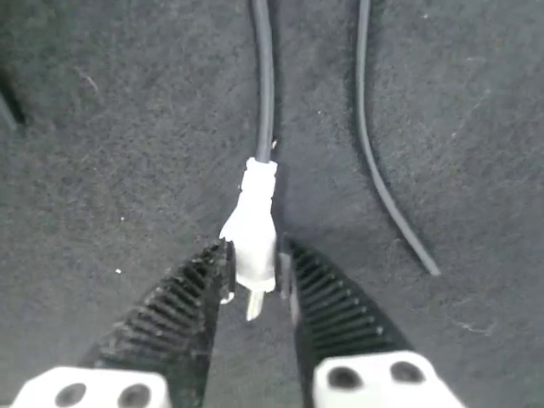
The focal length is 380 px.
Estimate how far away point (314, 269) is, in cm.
11.2
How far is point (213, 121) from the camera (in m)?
0.114
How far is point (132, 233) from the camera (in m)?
0.132
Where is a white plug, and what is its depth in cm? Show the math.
Position in the image: (250, 229)
Edge pixels: (224, 238), (275, 239)
Apparent span = √((275 - 224)² + (239 - 238)²) = 51 px
Physical span ≈ 1.7 cm
Depth = focal length × physical span / apparent span = 380 × 1.7 / 51 = 12.7 cm
